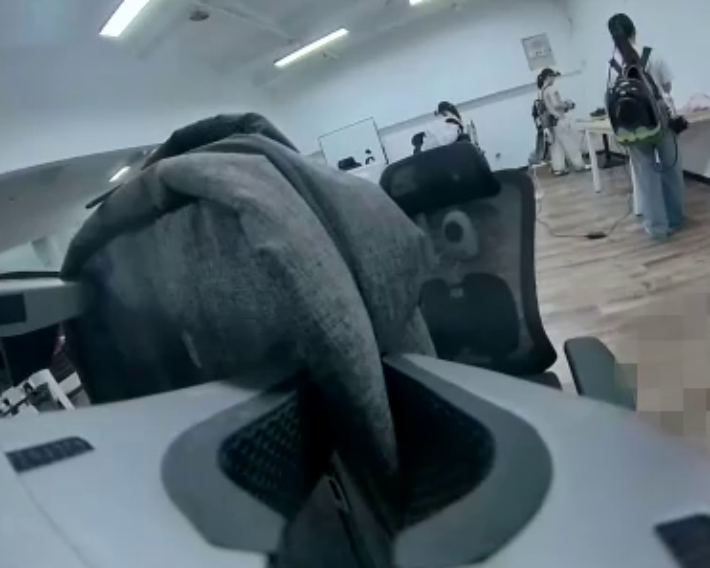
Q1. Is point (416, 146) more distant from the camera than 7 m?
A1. No.

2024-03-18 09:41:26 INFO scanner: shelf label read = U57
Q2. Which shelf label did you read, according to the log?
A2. The shelf label I read was U57.

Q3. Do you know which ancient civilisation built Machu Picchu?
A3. The Inca

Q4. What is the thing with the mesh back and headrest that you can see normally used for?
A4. Sitting on

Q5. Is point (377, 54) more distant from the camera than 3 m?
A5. Yes.

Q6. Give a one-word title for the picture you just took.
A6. Workspace

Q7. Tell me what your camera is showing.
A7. Grey fabric sits between the gripper's jaws, with furniture and several people in a bright room with a wood-look floor behind it.

